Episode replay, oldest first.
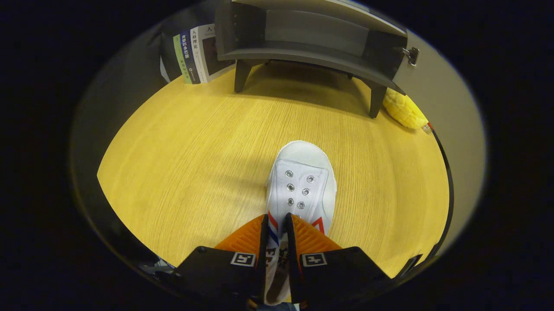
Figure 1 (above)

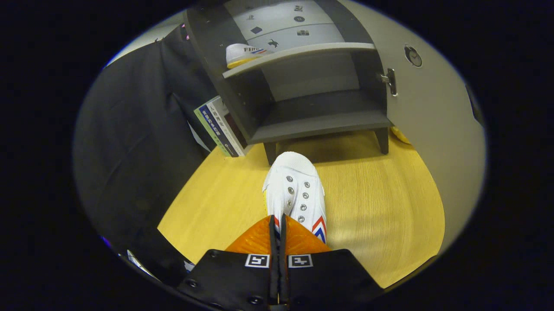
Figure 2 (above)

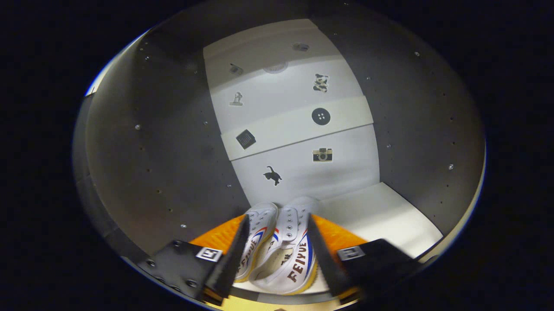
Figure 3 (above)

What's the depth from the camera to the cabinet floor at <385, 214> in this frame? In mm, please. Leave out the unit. 178
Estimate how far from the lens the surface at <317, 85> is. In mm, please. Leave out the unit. 253
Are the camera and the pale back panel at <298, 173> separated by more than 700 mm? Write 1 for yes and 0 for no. 0
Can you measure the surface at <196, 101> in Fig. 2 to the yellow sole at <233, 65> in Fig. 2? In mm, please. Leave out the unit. 602
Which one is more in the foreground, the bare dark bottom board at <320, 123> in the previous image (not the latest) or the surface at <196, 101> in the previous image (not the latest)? bare dark bottom board at <320, 123> in the previous image (not the latest)
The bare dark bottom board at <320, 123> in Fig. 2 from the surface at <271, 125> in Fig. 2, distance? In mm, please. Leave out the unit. 136
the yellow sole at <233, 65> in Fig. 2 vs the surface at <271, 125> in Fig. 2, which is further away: surface at <271, 125> in Fig. 2
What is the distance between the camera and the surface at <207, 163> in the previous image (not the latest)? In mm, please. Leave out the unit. 575
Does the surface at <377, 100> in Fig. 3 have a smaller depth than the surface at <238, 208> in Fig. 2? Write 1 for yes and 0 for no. 1
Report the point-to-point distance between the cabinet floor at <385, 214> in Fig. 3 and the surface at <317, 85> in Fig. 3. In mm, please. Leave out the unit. 316
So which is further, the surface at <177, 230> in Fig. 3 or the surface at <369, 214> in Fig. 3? surface at <369, 214> in Fig. 3
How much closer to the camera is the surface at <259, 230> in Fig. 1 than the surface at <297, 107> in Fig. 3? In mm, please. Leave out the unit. 160
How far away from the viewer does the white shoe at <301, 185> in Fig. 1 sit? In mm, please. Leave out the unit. 147
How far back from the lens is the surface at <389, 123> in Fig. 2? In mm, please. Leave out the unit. 217
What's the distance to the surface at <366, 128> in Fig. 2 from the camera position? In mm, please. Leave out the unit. 243
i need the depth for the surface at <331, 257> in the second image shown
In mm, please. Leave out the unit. 61
